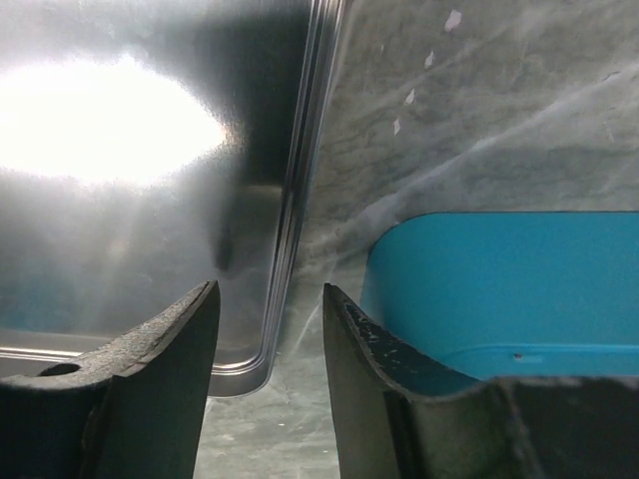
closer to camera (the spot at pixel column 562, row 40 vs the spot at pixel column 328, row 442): spot at pixel column 562, row 40
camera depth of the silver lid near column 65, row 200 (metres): 0.132
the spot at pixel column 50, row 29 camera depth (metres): 0.100
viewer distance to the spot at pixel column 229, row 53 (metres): 0.108
